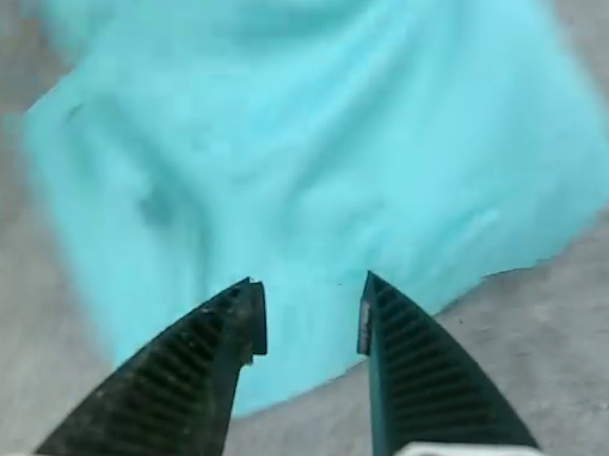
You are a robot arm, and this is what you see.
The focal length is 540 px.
Is the point at [368, 450] out past 40 centimeters from the camera? Return JSON.
Answer: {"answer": false}
From where this photo was taken, how far away is the point at [120, 16] in centimeters? Return JSON.
Answer: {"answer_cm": 18}
Checking: how far is the point at [408, 227] from my camera right now in centimeters? Return JSON.
Answer: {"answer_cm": 21}
